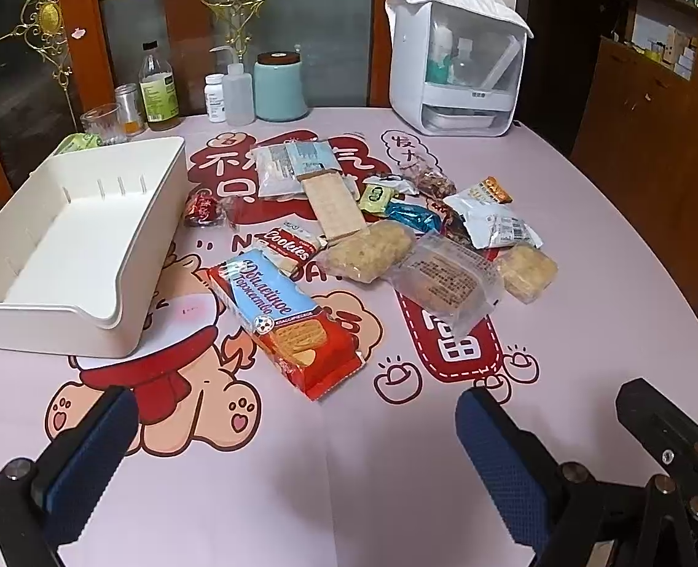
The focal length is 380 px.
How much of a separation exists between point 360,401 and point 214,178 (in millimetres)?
412

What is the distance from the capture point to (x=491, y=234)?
17.34 inches

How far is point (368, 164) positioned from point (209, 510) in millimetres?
537

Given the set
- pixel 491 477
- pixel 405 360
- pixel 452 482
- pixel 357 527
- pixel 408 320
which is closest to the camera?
pixel 491 477

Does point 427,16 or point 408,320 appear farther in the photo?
point 427,16

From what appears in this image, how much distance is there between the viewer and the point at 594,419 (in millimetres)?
305

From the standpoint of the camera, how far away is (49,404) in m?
0.259

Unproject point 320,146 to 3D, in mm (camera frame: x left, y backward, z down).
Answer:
(42, -581, -220)

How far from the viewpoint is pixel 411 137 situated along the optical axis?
0.701m

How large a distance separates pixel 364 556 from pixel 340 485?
60 mm

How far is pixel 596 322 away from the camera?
39.6cm

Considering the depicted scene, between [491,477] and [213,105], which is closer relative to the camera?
[491,477]

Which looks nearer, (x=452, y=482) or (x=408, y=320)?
(x=452, y=482)

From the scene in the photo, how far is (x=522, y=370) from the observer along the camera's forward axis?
13.56 inches

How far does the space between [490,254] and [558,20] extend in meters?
2.887

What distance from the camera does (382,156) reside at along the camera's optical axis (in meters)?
0.626

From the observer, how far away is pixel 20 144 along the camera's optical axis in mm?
693

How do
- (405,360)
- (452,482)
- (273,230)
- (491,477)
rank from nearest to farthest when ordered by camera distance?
(491,477) < (452,482) < (405,360) < (273,230)

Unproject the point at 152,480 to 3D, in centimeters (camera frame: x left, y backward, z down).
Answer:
(14.8, -23.6, 15.6)

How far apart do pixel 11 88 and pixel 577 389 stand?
4.177 feet

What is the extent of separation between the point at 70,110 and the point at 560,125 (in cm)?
295.6

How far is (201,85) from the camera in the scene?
726 millimetres

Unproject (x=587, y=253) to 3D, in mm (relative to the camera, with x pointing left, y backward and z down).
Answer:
(-365, -491, -44)
